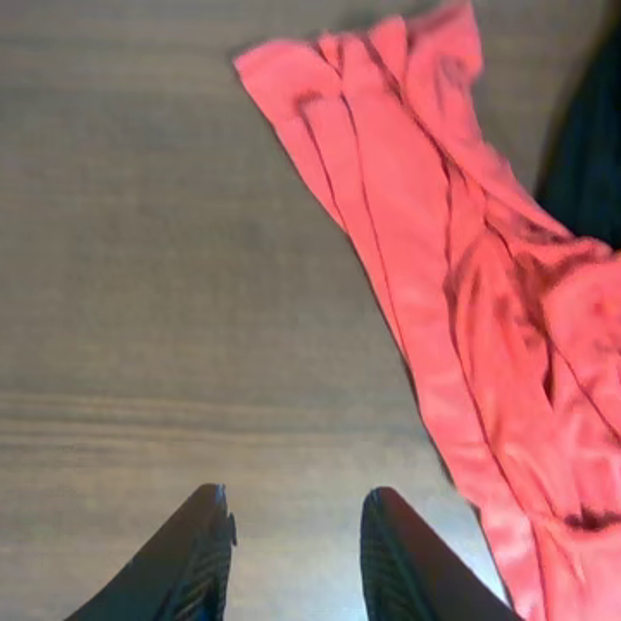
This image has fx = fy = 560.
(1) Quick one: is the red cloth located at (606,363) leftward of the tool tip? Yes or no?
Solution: no
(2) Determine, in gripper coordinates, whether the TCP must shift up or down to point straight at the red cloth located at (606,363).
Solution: down
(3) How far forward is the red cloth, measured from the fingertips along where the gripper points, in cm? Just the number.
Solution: 28.3
